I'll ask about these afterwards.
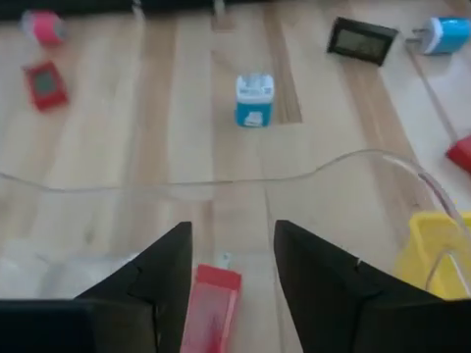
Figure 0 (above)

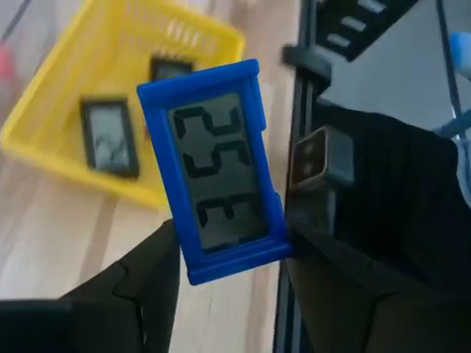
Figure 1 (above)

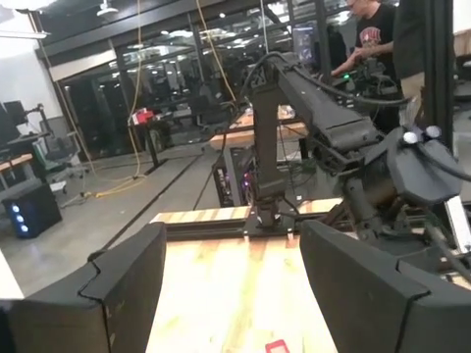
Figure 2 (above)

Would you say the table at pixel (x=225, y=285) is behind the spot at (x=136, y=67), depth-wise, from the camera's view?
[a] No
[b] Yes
[a]
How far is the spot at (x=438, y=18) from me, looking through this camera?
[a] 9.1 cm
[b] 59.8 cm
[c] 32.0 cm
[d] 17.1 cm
[b]
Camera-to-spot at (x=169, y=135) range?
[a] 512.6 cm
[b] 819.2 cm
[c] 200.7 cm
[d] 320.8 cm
[a]
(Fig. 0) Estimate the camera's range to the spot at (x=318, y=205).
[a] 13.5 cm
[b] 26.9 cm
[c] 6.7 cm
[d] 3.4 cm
[b]
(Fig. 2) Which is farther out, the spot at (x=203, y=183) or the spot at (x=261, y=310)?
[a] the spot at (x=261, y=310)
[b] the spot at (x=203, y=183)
[b]
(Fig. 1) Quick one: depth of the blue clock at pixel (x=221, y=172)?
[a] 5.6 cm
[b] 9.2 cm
[b]
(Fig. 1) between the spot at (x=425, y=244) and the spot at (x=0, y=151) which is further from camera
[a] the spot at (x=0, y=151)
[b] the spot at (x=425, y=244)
[b]
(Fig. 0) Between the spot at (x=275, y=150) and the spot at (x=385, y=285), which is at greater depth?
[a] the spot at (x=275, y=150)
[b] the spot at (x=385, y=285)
[a]
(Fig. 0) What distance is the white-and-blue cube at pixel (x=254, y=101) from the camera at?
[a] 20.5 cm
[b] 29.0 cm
[b]
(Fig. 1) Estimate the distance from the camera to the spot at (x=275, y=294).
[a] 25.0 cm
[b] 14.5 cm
[a]
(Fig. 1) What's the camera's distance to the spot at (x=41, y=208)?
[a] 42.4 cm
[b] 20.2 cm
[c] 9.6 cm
[b]
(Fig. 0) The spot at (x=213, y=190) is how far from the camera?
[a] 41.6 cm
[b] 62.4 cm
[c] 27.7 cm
[c]
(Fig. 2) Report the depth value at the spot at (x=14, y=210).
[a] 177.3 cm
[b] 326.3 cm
[b]
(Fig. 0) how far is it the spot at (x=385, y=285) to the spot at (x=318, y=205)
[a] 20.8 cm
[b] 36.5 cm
[a]
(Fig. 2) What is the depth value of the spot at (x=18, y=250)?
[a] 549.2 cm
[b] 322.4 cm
[b]
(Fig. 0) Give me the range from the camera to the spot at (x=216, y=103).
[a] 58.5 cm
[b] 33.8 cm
[b]
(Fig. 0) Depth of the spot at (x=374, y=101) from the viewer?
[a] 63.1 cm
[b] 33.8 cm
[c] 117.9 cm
[b]
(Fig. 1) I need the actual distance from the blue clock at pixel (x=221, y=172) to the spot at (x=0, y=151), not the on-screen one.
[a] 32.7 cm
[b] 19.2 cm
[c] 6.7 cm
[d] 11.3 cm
[b]
